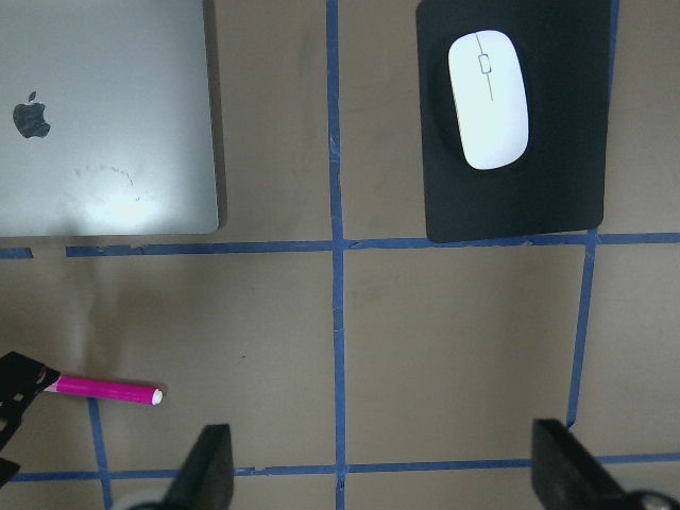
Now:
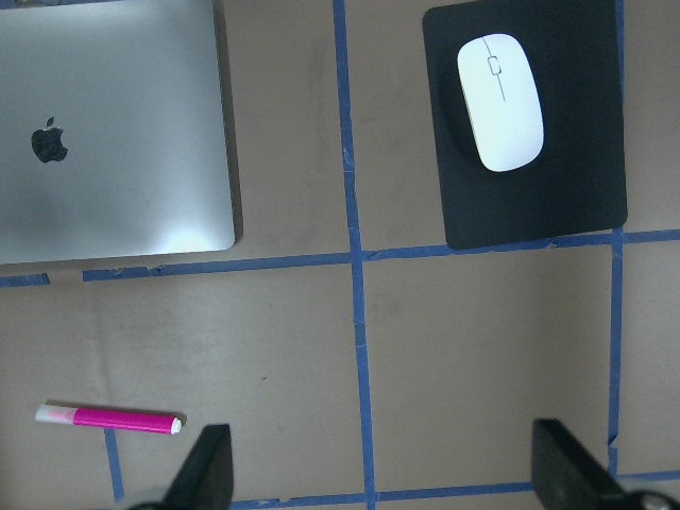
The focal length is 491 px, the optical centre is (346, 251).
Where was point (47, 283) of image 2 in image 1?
[30, 257]
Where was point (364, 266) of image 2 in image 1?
[346, 254]
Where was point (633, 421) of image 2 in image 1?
[591, 409]
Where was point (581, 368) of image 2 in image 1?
[547, 359]
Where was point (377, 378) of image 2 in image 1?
[353, 361]
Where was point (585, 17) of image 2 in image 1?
[580, 18]
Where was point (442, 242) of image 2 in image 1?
[422, 235]
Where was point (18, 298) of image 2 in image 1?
[1, 270]
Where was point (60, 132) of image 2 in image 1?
[42, 107]
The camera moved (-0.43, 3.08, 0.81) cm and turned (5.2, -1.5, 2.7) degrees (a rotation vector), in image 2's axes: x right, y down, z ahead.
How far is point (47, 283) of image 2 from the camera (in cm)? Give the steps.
Same point in image 1: (30, 257)
Lens distortion: small
With the camera's turn undone = (30, 257) rotated by (-5.2, 1.5, -2.7) degrees = (48, 316)
Shift in y = 316 − 283 = 33 px
Pixels from centre = 316 − 251 = 65 px
Depth = (focal length × move down − pixels from centre × move ahead) / shift = (491 × 3.08 − 65 × 0.81) / 33 = (1512.28 − 52.65) / 33 = 1459.63 / 33 = 44.2 cm
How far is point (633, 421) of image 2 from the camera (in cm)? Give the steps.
Same point in image 1: (591, 409)
Lens distortion: small
With the camera's turn undone = (591, 409) rotated by (-5.2, 1.5, -2.7) degrees = (625, 450)
Shift in y = 450 − 421 = 29 px
Pixels from centre = 450 − 251 = 199 px
Depth = (focal length × move down − pixels from centre × move ahead) / shift = (491 × 3.08 − 199 × 0.81) / 29 = (1512.28 − 161.19) / 29 = 1351.09 / 29 = 46.6 cm
